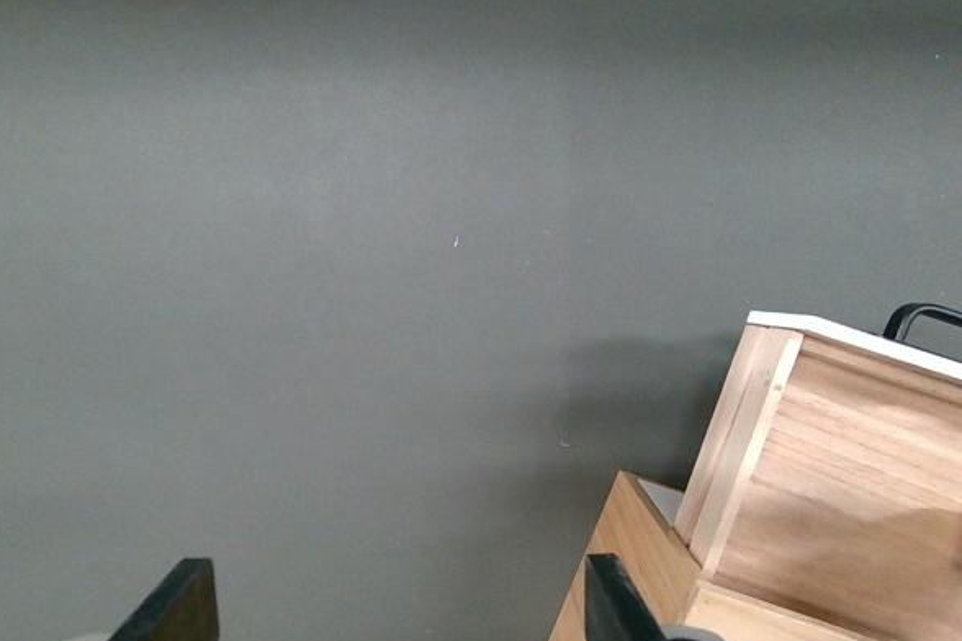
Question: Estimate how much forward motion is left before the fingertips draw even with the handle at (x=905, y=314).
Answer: Approximately 24.3 centimetres.

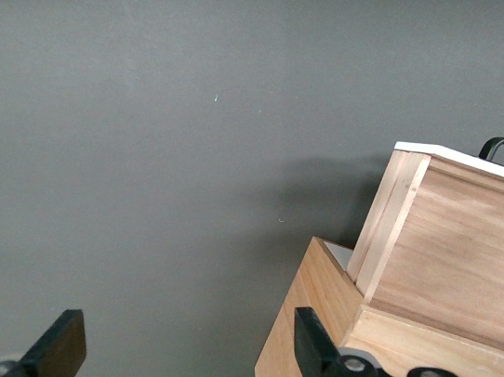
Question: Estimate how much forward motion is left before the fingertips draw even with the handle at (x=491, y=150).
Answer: Approximately 21.5 centimetres.

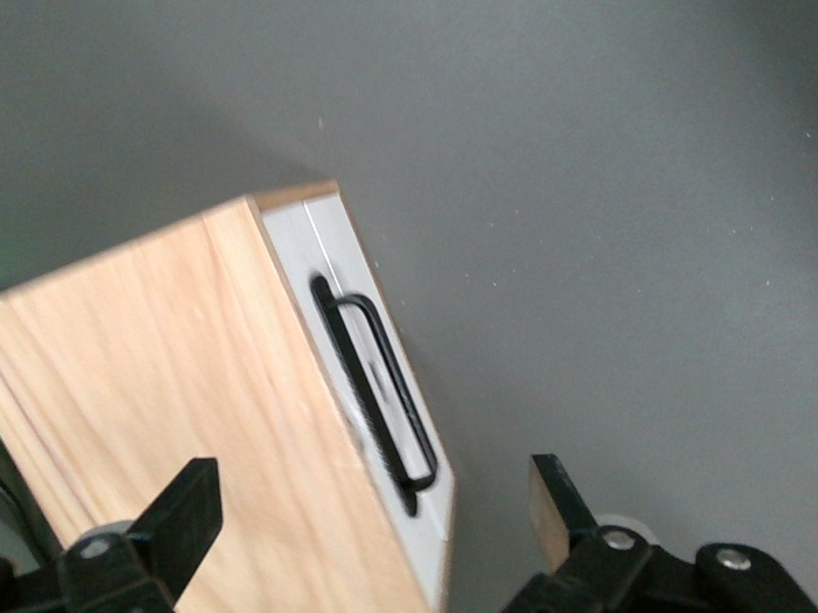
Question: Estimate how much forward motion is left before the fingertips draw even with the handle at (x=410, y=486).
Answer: Approximately 24.8 centimetres.

